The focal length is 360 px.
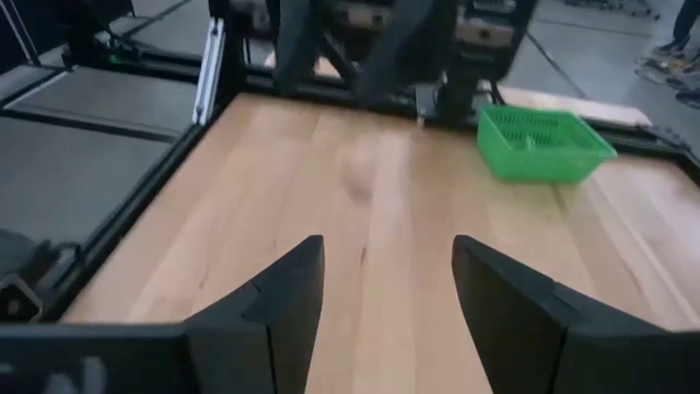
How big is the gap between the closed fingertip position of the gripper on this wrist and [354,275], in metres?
0.24

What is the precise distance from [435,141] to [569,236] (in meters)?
0.22

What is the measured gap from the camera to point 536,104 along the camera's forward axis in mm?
670

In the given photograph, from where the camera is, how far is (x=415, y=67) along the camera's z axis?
194mm

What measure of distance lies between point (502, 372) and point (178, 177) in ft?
1.36

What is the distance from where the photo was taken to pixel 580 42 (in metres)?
3.94

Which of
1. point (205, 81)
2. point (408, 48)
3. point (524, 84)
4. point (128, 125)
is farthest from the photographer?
point (524, 84)

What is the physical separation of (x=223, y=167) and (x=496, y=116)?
0.40m

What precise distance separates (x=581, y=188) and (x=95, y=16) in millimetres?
774

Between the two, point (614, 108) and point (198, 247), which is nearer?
point (198, 247)

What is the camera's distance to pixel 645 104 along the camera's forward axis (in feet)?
9.46

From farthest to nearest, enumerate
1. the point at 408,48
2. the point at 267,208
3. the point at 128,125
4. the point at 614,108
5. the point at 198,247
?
the point at 128,125, the point at 614,108, the point at 267,208, the point at 198,247, the point at 408,48

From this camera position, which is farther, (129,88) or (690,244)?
(129,88)

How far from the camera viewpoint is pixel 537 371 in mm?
65

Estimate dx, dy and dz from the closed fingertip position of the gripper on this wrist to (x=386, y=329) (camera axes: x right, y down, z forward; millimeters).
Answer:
(22, 94, 193)

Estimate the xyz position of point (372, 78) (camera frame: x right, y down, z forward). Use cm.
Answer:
(1.1, -5.6, 16.5)

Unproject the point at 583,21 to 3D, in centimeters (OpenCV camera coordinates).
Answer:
(310.7, -234.4, 463.2)

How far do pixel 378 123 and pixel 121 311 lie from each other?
1.355ft

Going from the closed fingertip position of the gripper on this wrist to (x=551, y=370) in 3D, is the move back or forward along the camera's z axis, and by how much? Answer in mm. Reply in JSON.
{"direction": "back", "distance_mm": 48}

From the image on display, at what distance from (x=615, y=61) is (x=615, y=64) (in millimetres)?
84

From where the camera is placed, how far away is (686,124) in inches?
105.82

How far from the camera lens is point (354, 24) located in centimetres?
21.5

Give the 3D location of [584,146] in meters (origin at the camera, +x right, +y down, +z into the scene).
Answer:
(0.335, -0.074, 0.498)

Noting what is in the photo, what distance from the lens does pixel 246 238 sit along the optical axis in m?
0.36

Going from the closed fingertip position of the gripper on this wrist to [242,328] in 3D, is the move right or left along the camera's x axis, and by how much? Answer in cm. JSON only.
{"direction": "left", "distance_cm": 2.8}

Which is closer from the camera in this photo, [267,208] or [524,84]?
[267,208]

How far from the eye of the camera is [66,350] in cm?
3.4
